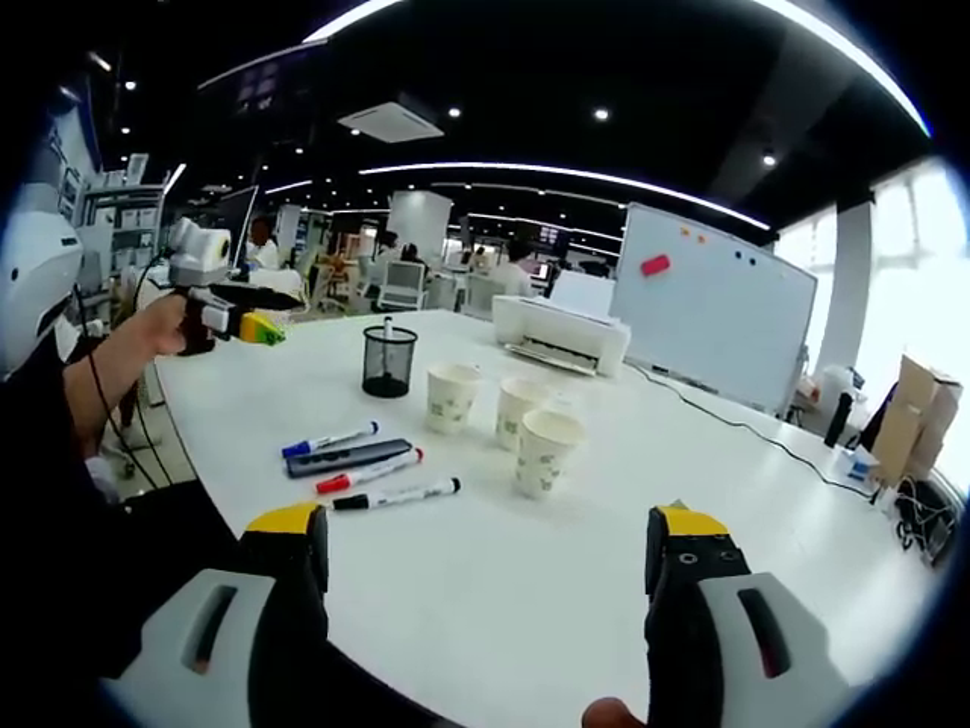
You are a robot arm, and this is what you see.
**To grasp the pen holder seen at (388, 357), what opening width is needed?**
Roughly 76 millimeters.

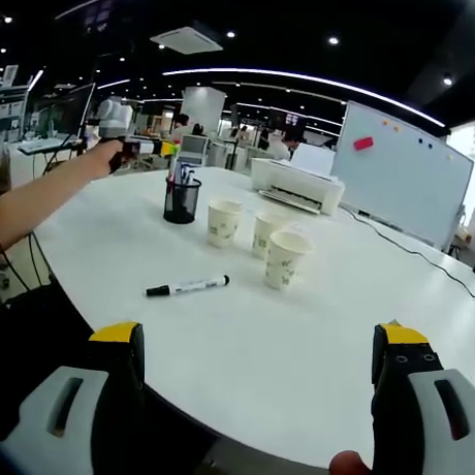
**To grasp the paper cup seen at (281, 257), what opening width is needed?**
Roughly 59 millimeters.

